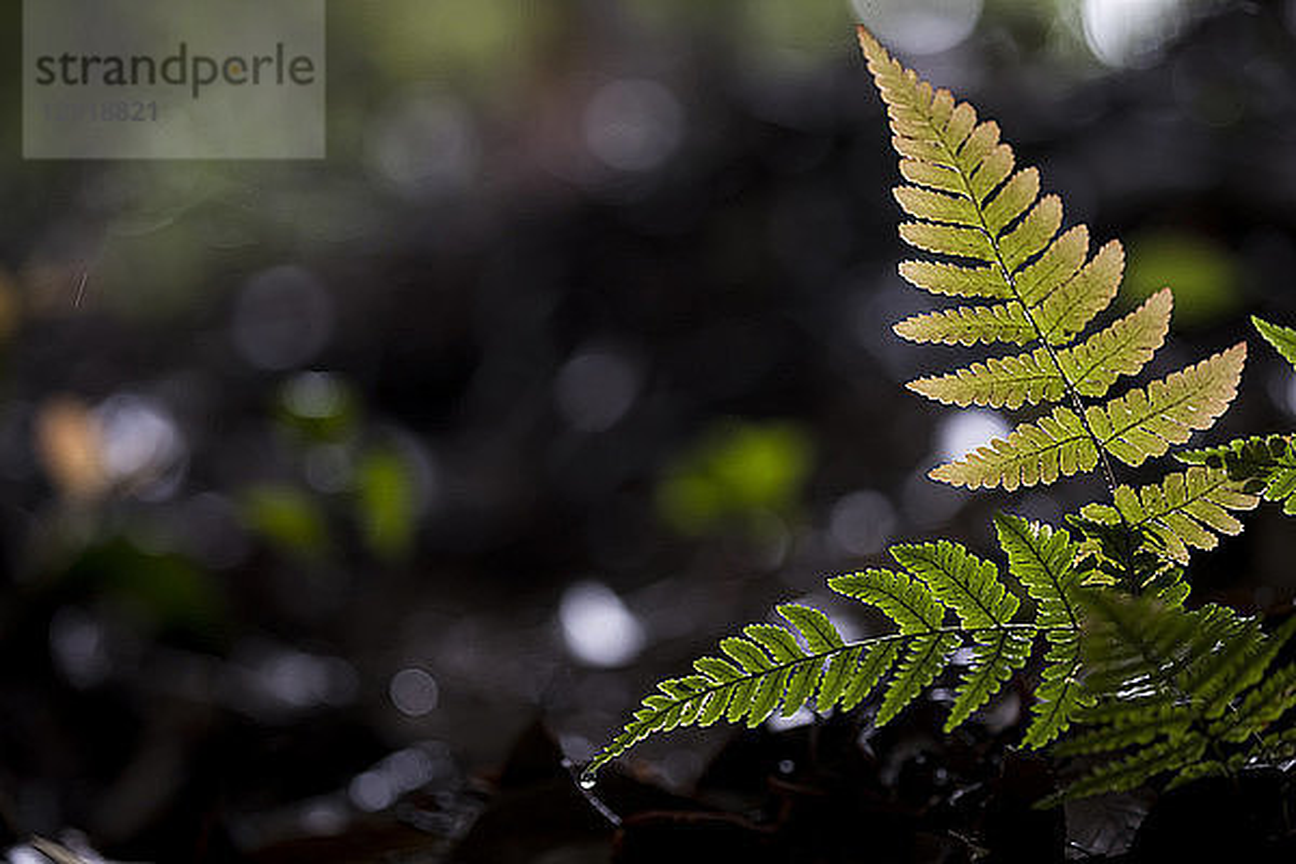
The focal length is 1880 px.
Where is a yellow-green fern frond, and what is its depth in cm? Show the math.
Location: (1029, 301)
Edge pixels: (860, 33), (1132, 465)
Apparent size = sqrt((1132 - 860)**2 + (465 - 33)**2) = 510 px
Physical size ~ 9.0 cm
Depth = focal length * physical size / apparent size = 1880 * 9.0 / 510 = 33.2 cm
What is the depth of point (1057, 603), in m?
0.329
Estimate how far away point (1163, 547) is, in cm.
33.3
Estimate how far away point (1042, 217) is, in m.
0.329
